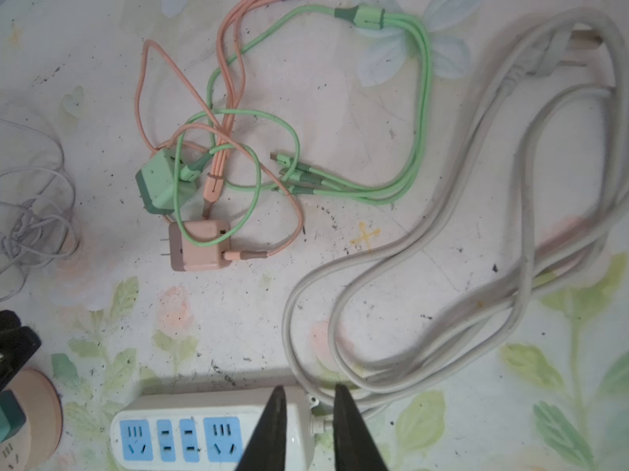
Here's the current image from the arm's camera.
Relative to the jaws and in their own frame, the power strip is 4 in left, 6 in down and 3 in forward.
